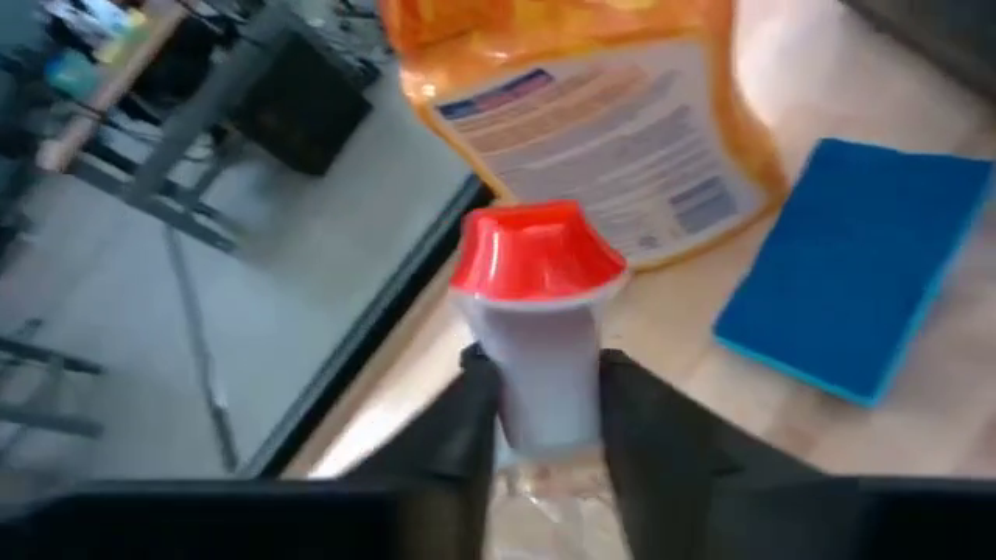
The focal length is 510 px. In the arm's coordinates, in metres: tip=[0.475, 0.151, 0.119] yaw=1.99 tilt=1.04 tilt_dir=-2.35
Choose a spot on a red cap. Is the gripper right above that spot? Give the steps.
Red cap: at (539, 255)
Where the gripper would land: (549, 372)
Gap right in the image: about 0.013 m
Gap up in the image: about 0.010 m
Image right, in the arm's axes = (cos(yaw), sin(yaw)) = (cos(1.99), sin(1.99)) = (-0.407, 0.913)
Image up, in the arm's axes = (-sin(yaw), cos(yaw)) = (-0.913, -0.407)
Move = gap right * image right + gap up * image up = 0.013 * (-0.407, 0.913) + 0.010 * (-0.913, -0.407) = (-0.014, 0.008) m
Target = tip + move = (0.475, 0.151) + (-0.014, 0.008) = (0.461, 0.159) m
Length of the move = sqrt((-0.014)^2 + 0.008^2) = 0.016 m
Lined up (within 0.02 m)? 0.016 < 0.02, so yes
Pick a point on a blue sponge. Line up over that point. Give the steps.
Blue sponge: at (864, 288)
Where the gripper would land: (549, 372)
Gap right in the image: about 0.077 m
Gap up in the image: about 0.059 m
Image right, in the arm's axes = (cos(yaw), sin(yaw)) = (cos(1.99), sin(1.99)) = (-0.407, 0.913)
Image up, in the arm's axes = (-sin(yaw), cos(yaw)) = (-0.913, -0.407)
Move = gap right * image right + gap up * image up = 0.077 * (-0.407, 0.913) + 0.059 * (-0.913, -0.407) = (-0.085, 0.046) m
Target = tip + move = (0.475, 0.151) + (-0.085, 0.046) = (0.390, 0.197) m
Length of the move = sqrt((-0.085)^2 + 0.046^2) = 0.097 m
Lined up already (within 0.02 m)? 0.097 >= 0.02, so no
